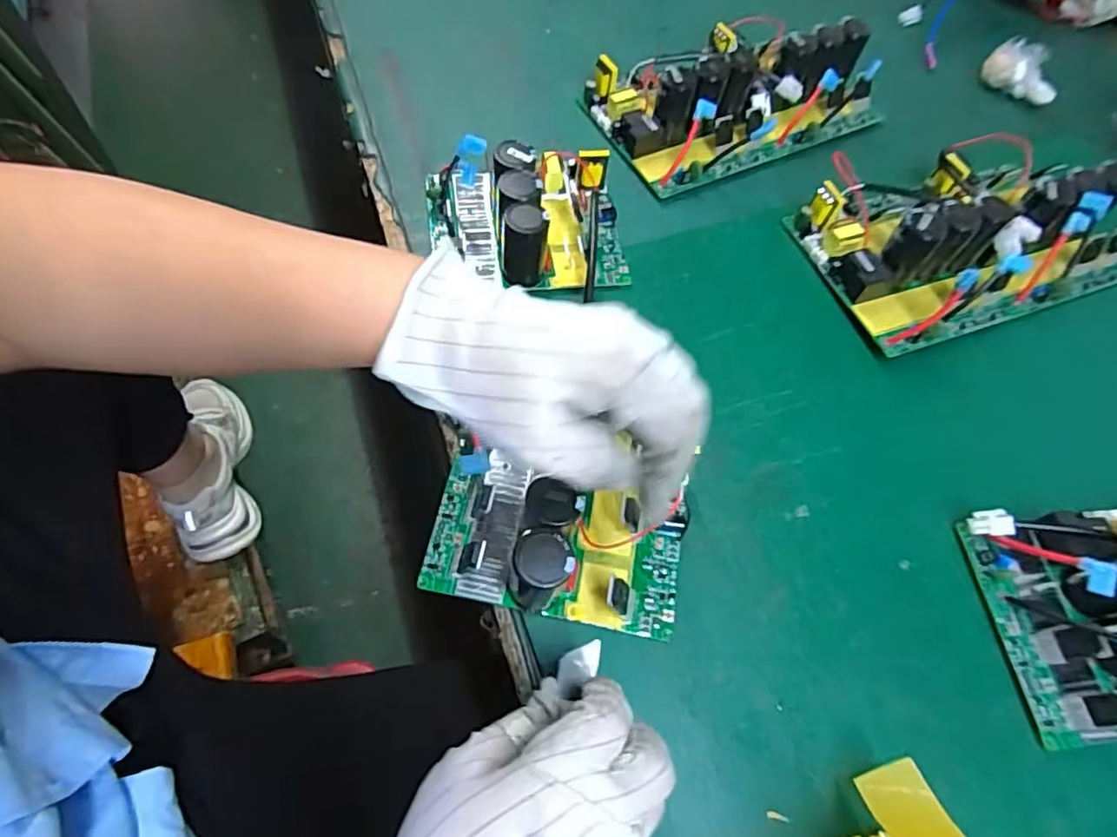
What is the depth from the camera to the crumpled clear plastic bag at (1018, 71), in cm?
58.9
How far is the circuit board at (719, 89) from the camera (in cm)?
52.5
